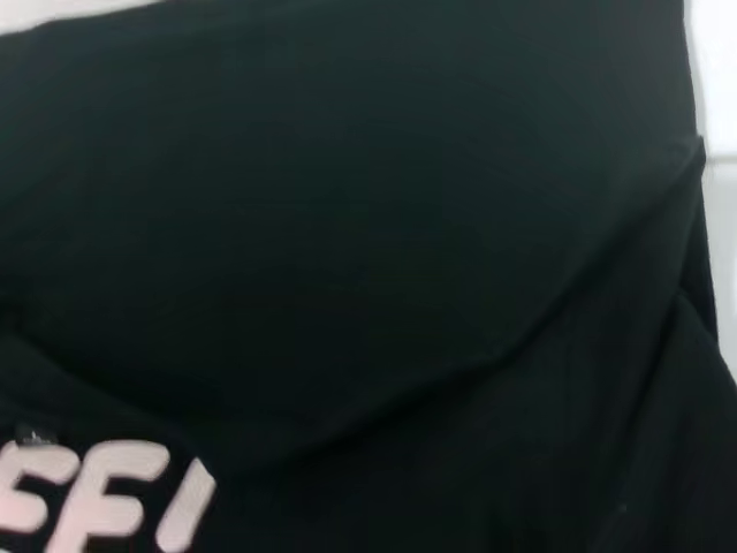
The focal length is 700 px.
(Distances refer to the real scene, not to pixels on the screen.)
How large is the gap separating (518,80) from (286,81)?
0.125 m

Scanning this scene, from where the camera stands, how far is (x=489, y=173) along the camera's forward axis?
0.295 metres

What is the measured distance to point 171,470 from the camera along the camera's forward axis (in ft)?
0.826

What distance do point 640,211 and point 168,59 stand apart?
0.295 metres

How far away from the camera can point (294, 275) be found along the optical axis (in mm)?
292

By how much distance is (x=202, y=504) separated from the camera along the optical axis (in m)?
0.241

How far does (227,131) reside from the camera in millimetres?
364

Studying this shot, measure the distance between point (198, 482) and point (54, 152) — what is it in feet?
0.795

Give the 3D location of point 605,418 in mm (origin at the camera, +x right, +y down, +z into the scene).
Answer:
(72, 44, 220)

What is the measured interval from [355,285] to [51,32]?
353 millimetres

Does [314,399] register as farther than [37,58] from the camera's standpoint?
No

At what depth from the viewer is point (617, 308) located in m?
0.244

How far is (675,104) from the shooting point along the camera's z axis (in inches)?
11.41

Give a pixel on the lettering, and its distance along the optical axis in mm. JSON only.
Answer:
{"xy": [105, 497], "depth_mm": 252}

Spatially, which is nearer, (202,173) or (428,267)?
(428,267)

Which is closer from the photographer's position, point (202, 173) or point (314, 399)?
point (314, 399)

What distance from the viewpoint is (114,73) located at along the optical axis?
431 millimetres

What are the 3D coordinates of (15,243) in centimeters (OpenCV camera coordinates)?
(-18.5, -1.8, 36.0)
